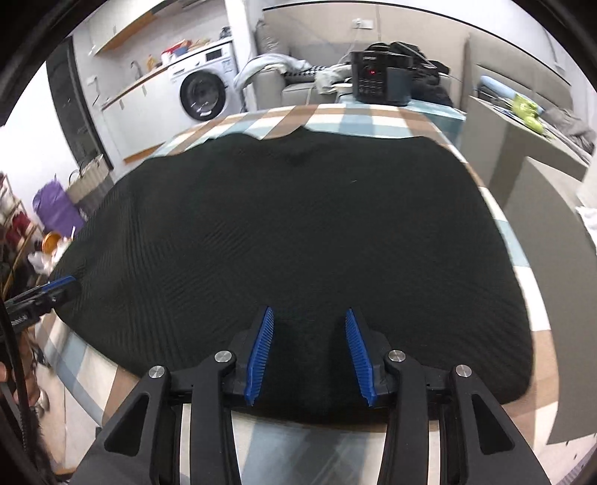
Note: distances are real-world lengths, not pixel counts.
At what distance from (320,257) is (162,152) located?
0.532 m

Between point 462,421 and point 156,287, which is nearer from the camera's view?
point 462,421

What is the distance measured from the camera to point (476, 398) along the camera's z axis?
0.048 meters

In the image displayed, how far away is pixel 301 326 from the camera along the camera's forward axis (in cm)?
12.9

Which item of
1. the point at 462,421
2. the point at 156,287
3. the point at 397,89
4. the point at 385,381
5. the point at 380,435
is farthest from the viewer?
the point at 397,89

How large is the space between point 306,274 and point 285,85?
1.657 m

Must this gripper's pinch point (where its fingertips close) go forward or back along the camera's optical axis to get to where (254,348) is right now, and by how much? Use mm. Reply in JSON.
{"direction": "back", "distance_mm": 47}

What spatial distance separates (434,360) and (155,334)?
180 millimetres

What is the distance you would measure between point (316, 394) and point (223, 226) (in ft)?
0.484

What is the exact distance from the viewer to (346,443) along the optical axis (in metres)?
0.090

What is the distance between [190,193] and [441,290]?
0.264 meters

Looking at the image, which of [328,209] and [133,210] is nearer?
[328,209]

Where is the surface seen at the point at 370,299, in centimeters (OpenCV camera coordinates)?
(3.9, 2.6, 13.5)

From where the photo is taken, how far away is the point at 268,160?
253mm

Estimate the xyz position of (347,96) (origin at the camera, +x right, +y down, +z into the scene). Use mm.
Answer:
(197, -772, 885)

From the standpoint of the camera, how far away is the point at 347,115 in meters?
0.405

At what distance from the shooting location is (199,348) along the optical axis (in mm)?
122

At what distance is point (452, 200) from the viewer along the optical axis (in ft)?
0.602

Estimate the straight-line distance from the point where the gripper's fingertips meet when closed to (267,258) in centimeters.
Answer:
5.7

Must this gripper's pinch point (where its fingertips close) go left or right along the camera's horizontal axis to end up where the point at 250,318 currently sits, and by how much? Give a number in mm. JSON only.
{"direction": "left", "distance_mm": 36}

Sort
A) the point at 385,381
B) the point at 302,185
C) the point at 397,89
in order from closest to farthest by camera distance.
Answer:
the point at 385,381
the point at 302,185
the point at 397,89

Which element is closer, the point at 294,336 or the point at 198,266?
the point at 294,336

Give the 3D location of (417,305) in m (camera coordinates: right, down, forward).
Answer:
(0.068, 0.030, 0.127)

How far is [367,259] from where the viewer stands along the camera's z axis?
15.4cm

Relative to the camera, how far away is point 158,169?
0.968ft

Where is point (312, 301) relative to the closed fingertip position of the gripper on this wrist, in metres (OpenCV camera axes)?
(0.002, -0.009, 0.010)

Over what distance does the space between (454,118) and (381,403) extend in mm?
1059
